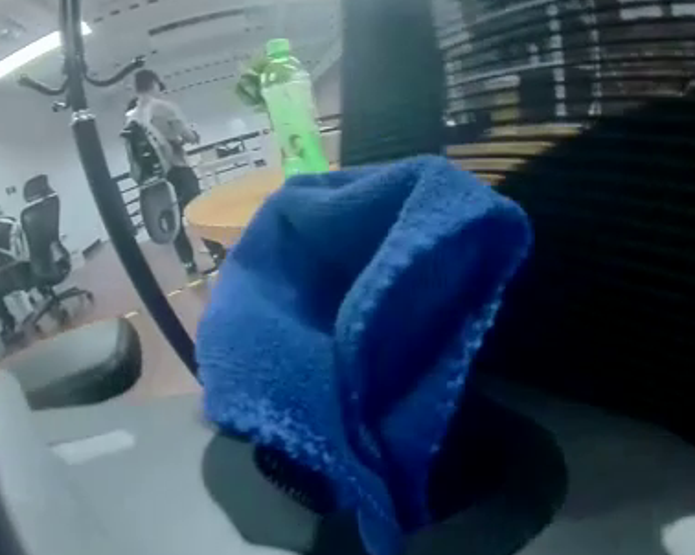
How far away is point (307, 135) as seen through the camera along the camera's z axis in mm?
337

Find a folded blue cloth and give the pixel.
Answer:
[350, 309]

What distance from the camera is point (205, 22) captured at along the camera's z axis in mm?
2778

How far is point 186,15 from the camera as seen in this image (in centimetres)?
253.3

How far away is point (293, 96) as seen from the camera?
1.020 ft

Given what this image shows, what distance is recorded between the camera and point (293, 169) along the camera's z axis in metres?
0.354
